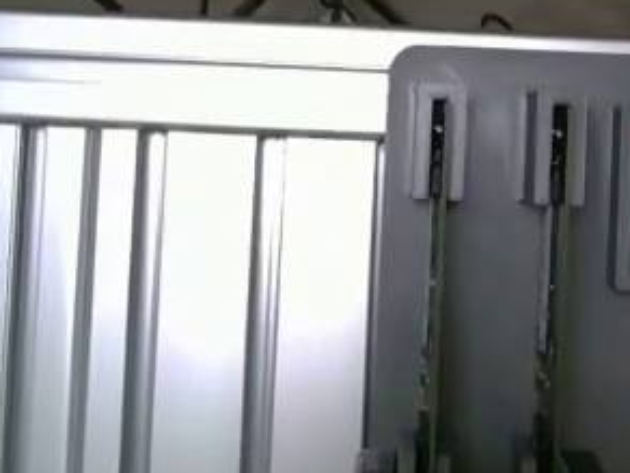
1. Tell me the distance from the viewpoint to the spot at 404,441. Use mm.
271 mm
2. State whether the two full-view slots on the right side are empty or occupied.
Occupied by thin boards
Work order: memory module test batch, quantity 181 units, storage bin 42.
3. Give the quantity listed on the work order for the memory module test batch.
The work order lists a quantity of 181 units.
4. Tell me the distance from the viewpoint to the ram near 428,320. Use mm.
266 mm
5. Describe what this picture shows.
A gray holder with thin circuit boards standing on edge in its slots sits beside a shiny, grooved silver metal surface, with some dark cables along the top edge.
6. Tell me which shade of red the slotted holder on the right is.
The slotted holder is gray, not red.
